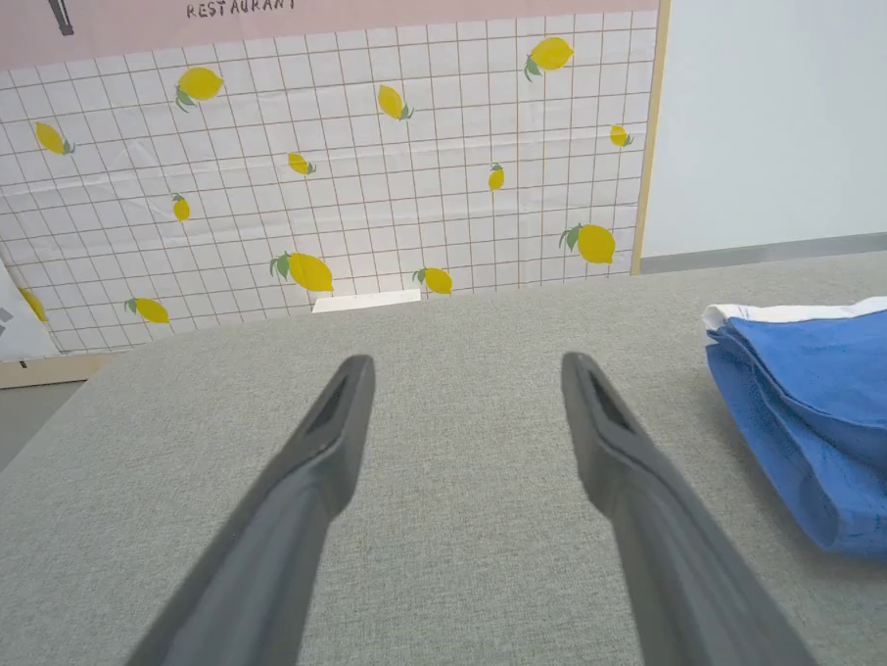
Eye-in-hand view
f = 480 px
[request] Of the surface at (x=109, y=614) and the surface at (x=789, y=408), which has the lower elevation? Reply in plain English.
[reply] The surface at (x=109, y=614) is lower.
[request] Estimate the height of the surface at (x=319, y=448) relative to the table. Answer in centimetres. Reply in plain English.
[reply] It's 16.0cm up.
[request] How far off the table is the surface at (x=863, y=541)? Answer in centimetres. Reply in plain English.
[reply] Its height is 2.3cm.
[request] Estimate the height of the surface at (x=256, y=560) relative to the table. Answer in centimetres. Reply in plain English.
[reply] It's 16.1cm up.
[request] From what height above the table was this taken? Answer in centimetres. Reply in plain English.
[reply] It's 21.5cm up.
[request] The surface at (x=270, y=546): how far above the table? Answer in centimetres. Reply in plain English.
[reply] It's 16.0cm up.
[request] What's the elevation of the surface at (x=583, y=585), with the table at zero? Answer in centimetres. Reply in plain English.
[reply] It's 0.0cm up.
